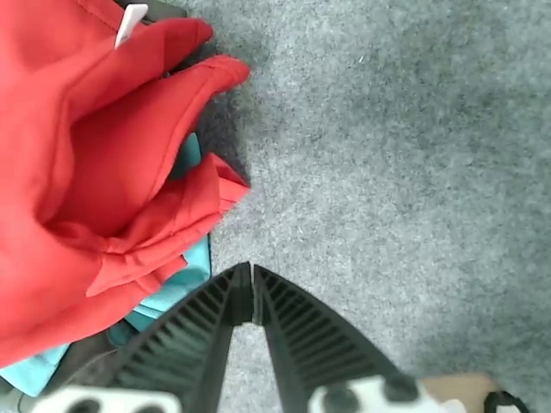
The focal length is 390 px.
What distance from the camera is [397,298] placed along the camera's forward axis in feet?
0.749

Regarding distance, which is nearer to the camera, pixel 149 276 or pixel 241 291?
pixel 241 291

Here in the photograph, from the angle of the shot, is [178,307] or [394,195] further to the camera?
[394,195]

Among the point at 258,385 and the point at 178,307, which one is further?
the point at 258,385

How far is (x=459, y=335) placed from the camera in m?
0.225

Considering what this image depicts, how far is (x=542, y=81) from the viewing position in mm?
201

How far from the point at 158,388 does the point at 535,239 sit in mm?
213

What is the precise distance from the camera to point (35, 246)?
10.5 centimetres

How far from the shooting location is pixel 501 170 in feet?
0.690

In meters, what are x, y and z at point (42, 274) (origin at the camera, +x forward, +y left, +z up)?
(0.110, 0.065, -0.019)

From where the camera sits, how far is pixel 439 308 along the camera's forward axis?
22.5 cm

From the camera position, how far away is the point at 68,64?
13.3 centimetres

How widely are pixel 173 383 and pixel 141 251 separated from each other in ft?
0.208

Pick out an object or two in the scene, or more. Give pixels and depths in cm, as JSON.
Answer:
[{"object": "red shirt", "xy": [95, 172], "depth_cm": 13.1}, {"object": "teal garment", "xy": [185, 271], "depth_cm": 23.4}]

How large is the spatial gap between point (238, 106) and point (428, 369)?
0.192m

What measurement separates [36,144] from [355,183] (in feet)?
0.529

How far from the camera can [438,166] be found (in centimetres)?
21.5

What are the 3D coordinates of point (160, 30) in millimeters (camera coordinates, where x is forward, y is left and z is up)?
(170, 49, 77)
